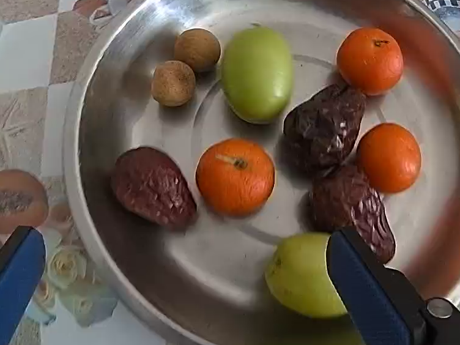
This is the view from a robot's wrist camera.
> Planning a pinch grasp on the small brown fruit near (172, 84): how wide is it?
About 23 millimeters across.
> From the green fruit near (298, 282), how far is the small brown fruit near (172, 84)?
Straight line: 118 millimeters.
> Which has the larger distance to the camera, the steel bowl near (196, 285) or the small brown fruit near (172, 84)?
The small brown fruit is further away.
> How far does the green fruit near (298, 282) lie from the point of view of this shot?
141 millimeters from the camera.
